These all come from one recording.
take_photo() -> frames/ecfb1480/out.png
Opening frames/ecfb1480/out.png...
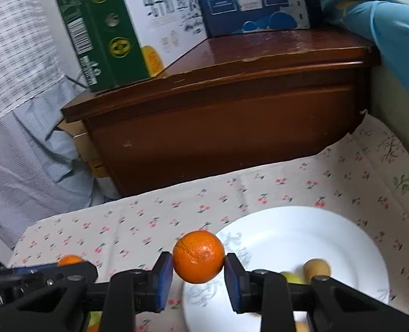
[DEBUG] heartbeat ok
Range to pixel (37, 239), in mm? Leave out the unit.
416

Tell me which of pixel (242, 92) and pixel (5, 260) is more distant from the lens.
pixel (5, 260)

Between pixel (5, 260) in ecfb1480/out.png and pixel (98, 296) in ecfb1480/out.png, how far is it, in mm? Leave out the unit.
994

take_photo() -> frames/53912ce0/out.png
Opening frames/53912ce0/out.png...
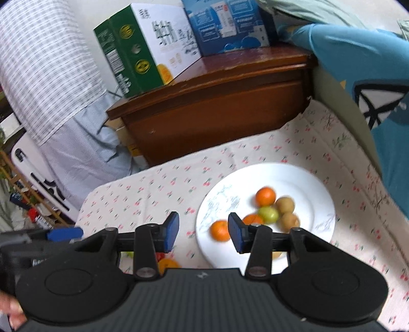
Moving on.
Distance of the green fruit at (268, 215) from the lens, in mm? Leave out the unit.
242

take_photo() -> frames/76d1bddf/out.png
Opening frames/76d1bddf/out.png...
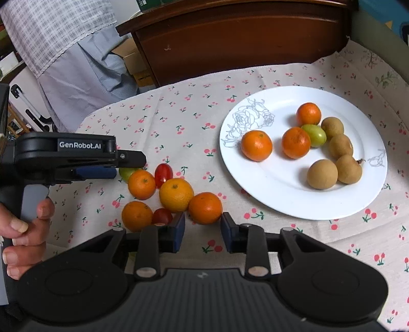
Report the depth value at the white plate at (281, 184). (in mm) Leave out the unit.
168

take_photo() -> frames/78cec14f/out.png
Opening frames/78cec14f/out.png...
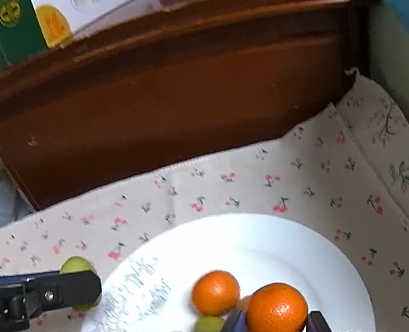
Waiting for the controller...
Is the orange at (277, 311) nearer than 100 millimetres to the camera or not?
No.

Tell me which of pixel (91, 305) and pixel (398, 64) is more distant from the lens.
pixel (398, 64)

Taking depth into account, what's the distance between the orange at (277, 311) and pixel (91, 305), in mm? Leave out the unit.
99

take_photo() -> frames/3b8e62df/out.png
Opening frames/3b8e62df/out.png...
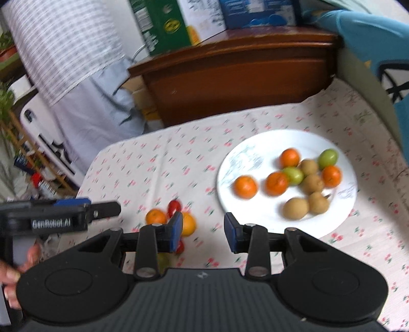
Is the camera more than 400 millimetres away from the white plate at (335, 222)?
No.

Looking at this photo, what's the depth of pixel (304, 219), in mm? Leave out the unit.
204

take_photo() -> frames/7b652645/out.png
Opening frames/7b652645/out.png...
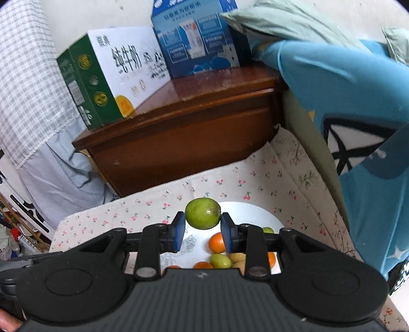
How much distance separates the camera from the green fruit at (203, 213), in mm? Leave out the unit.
140

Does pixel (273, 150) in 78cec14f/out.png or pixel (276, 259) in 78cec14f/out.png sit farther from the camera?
pixel (273, 150) in 78cec14f/out.png

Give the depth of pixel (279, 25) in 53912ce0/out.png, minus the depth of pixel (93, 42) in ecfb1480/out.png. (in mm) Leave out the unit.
83

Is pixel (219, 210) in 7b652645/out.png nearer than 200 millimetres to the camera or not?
Yes.

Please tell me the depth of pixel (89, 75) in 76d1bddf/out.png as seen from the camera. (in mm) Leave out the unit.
470

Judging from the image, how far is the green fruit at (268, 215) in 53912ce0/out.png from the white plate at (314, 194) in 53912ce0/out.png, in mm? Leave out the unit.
84

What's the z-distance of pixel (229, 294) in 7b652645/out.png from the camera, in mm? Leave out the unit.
46

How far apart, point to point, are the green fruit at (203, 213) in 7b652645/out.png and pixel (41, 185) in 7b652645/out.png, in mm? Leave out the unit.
721

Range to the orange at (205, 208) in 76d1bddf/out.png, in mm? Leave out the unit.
154

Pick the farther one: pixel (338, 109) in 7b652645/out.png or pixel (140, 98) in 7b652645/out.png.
pixel (140, 98) in 7b652645/out.png

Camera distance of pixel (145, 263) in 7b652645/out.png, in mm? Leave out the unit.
62

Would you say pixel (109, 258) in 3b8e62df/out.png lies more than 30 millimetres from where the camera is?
Yes.

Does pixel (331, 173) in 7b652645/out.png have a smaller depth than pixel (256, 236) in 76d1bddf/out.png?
No.

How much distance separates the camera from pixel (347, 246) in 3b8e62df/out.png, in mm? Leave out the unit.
162

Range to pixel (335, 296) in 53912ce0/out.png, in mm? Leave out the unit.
37

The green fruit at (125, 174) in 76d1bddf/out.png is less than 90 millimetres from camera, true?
No.

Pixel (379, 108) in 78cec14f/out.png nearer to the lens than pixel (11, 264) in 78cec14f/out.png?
Yes.

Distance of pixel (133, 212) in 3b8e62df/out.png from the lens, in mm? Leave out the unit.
297

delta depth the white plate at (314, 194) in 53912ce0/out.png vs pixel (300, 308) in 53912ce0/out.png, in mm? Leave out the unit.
213

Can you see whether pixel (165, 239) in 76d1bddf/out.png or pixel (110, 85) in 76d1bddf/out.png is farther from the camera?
pixel (110, 85) in 76d1bddf/out.png

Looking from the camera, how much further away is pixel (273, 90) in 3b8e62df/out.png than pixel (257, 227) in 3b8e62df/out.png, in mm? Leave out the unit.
286

